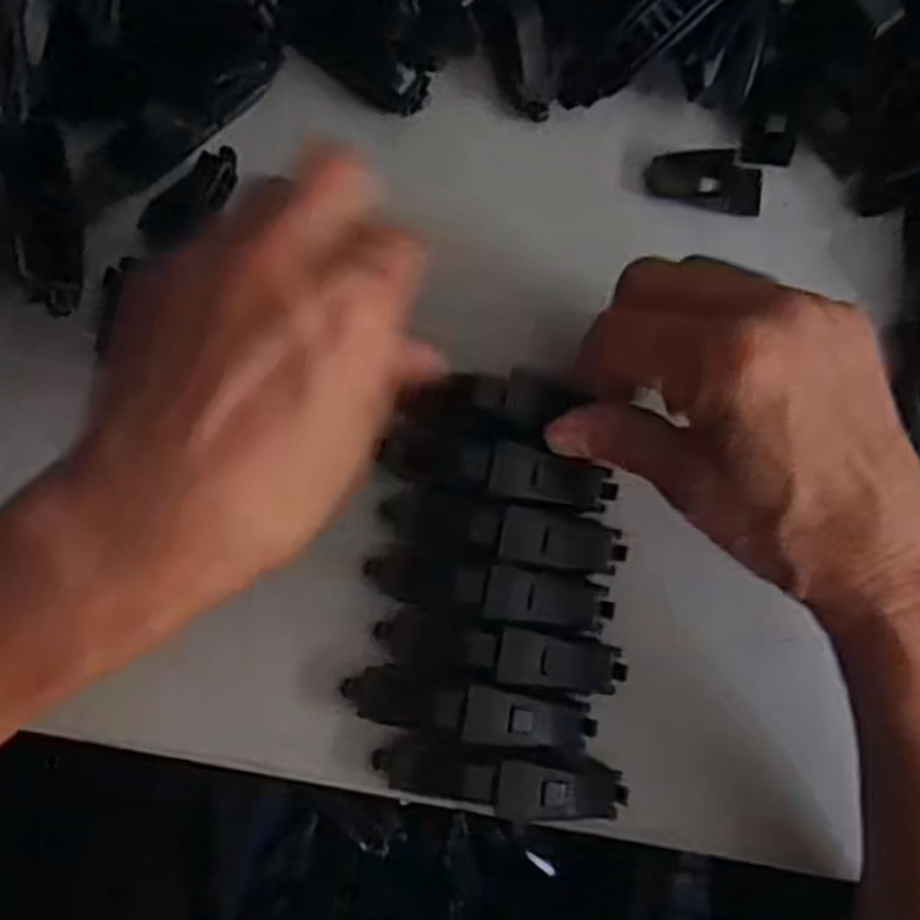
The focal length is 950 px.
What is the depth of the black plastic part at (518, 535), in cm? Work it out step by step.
Opposite edges: (379, 511), (625, 553)
Real span: about 8.4 cm
Span in pixels = sqrt((625 - 379)^2 + (553 - 511)^2) = 250 px
Distance from the camera = focal length * real span / span in pixels = 950 * 8.4 / 250 = 31.9 cm
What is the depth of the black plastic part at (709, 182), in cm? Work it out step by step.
Opposite edges: (643, 171), (762, 186)
Real span: about 4.4 cm
Span in pixels = sqrt((762 - 643)^2 + (186 - 171)^2) = 120 px
Distance from the camera = focal length * real span / span in pixels = 950 * 4.4 / 120 = 34.8 cm
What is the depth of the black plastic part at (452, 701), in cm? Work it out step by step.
Opposite edges: (342, 681), (594, 735)
Real span: about 8.3 cm
Span in pixels = sqrt((594 - 342)^2 + (735 - 681)^2) = 258 px
Distance from the camera = focal length * real span / span in pixels = 950 * 8.3 / 258 = 30.6 cm
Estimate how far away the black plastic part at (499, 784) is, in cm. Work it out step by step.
Opposite edges: (371, 762), (627, 798)
Real span: about 8.3 cm
Span in pixels = sqrt((627 - 371)^2 + (798 - 762)^2) = 259 px
Distance from the camera = focal length * real span / span in pixels = 950 * 8.3 / 259 = 30.4 cm
